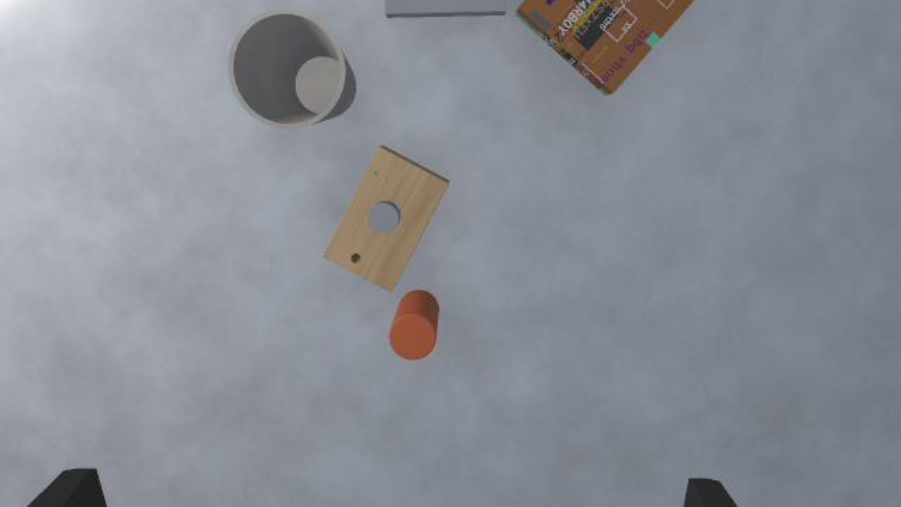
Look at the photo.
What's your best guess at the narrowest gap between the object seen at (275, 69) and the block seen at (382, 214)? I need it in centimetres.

3.3 centimeters.

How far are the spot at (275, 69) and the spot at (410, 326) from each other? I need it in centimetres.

18.9 centimeters.

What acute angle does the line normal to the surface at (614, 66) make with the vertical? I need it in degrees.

0°.

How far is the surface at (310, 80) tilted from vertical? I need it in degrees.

90°.

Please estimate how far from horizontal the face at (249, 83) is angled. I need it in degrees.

85°.

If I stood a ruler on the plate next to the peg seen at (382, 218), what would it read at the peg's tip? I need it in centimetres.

1.8 centimeters.

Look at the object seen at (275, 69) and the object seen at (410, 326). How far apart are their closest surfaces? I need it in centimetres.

13.2 centimeters.

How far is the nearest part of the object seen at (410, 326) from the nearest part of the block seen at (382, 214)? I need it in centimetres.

1.2 centimeters.

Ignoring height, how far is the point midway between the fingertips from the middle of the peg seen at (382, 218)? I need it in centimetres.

3.9 centimeters.

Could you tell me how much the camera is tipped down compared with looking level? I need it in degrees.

81°.

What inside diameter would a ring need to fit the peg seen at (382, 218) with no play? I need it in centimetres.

2.1 centimeters.

